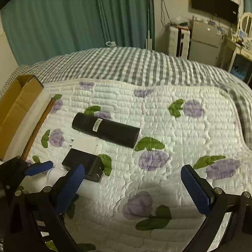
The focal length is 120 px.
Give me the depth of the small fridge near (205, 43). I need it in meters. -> 0.991 meters
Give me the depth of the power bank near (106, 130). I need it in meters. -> 0.225 meters
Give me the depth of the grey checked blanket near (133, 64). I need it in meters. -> 0.301 meters
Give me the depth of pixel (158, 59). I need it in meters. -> 0.321 meters
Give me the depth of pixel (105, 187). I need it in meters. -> 0.179 meters
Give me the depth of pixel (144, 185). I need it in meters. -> 0.159 meters
